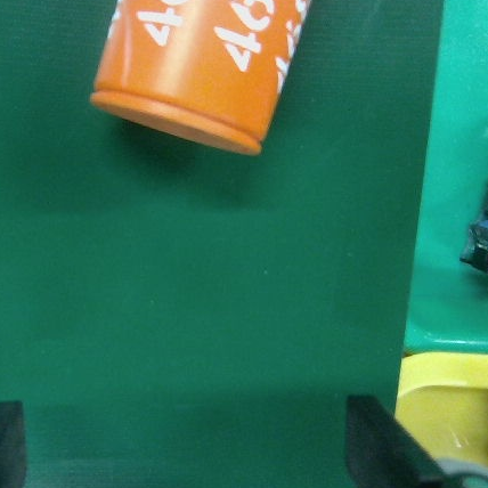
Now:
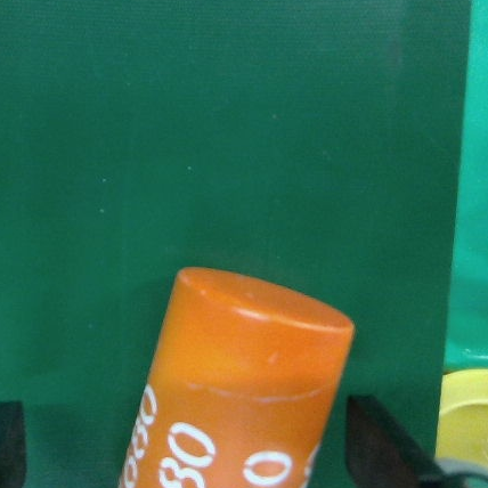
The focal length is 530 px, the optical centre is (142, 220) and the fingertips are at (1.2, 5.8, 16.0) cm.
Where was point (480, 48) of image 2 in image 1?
[453, 42]
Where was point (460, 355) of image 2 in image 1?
[422, 338]
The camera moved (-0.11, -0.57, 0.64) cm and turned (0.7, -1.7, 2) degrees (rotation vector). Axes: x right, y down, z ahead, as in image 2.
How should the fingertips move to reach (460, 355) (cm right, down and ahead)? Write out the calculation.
In image 1: (422, 338)
Lens distortion: small
Without the rotation = (422, 338) rotated by (-0.7, 1.7, -2) degrees = (447, 336)
Disparity in y = 336 - 355 = -19 px
Pixels from centre = 336 - 220 = 116 px
Depth = (focal length · move down - pixels from centre · move ahead) / disparity = (530 · (-0.57) - 116 · 0.64) / (-19) = (-302.1 - 74.24) / (-19) = -376.34 / (-19) = 19.8 cm
Right of the camera = (x - centre x) · depth / focal length = (460 - 142) · 19.8 / 530 = 11.9 cm
Down from the camera = (y - centre y) · depth / focal length = (355 - 220) · 19.8 / 530 = 5.0 cm
From the fingertips = (right, down, depth) - fingertips = (11.9, 5.0, 19.8) - (1.2, 5.8, 16.0) = (10.7, -0.8, 3.8) cm
Would closing now pinch that exact spot? no
